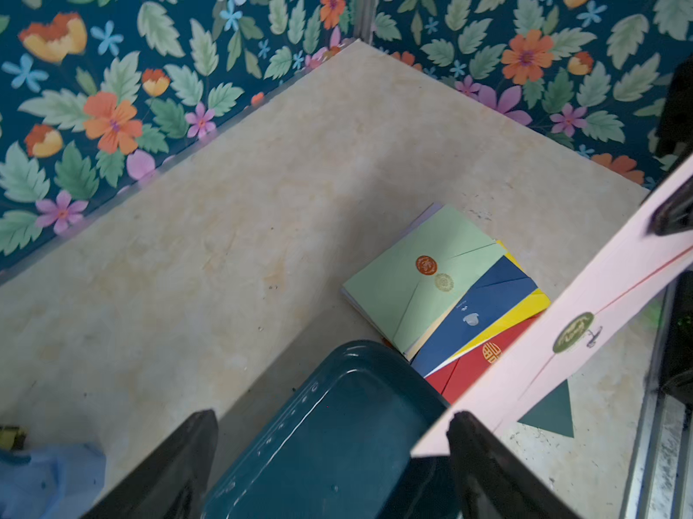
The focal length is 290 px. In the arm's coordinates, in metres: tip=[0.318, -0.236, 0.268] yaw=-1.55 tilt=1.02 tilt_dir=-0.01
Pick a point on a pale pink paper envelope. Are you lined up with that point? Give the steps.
Pale pink paper envelope: pixel (587, 315)
Going straight down, the gripper lands at: (327, 443)
Offset right in the image ≈ 0.146 m
Offset up in the image ≈ 0.054 m
Image right, in the arm's axes = (cos(yaw), sin(yaw)) = (cos(-1.55), sin(-1.55)) = (0.021, -1.000)
Image up, in the arm's axes = (-sin(yaw), cos(yaw)) = (1.000, 0.021)
Move = offset right × image right + offset up × image up = 0.146 × (0.021, -1.000) + 0.054 × (1.000, 0.021) = (0.057, -0.145) m
Target = tip + move = (0.318, -0.236) + (0.057, -0.145) = (0.375, -0.381) m
Length of the move = √(0.057² + (-0.145)²) = 0.156 m
Lined up (within 0.02 m)? 0.156 ≥ 0.02, so no
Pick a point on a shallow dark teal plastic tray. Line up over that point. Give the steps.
Shallow dark teal plastic tray: pixel (339, 449)
Going straight down, the gripper lands at: (327, 443)
Offset right in the image ≈ 0.013 m
Offset up in the image ≈ -0.005 m
Image right, in the arm's axes = (cos(yaw), sin(yaw)) = (cos(-1.55), sin(-1.55)) = (0.021, -1.000)
Image up, in the arm's axes = (-sin(yaw), cos(yaw)) = (1.000, 0.021)
Move = offset right × image right + offset up × image up = 0.013 × (0.021, -1.000) + (-0.005) × (1.000, 0.021) = (-0.005, -0.013) m
Target = tip + move = (0.318, -0.236) + (-0.005, -0.013) = (0.313, -0.249) m
Length of the move = √((-0.005)² + (-0.013)²) = 0.014 m
Already lined up (within 0.02 m)? 0.014 < 0.02, so yes
